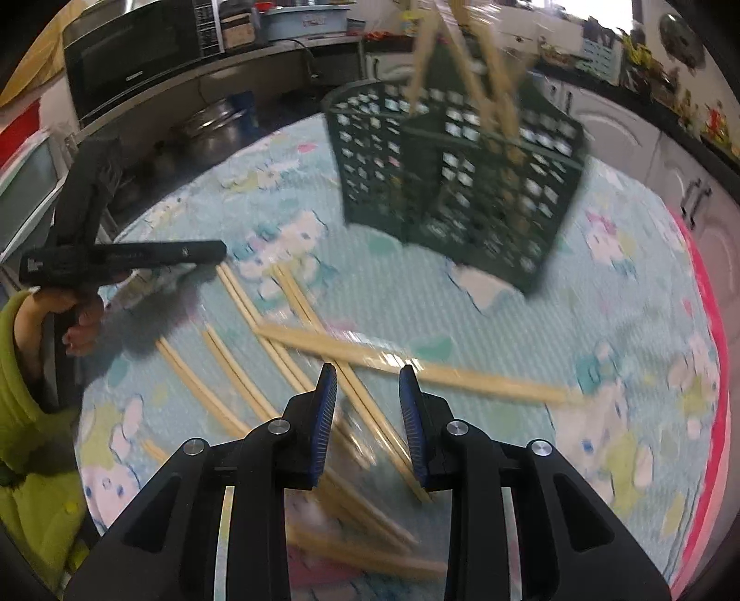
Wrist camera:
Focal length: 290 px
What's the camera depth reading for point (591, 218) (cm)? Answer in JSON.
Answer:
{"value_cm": 24.1}
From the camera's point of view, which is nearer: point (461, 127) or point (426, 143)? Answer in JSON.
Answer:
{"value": "point (426, 143)"}
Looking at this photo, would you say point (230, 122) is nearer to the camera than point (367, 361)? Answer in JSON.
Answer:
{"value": false}
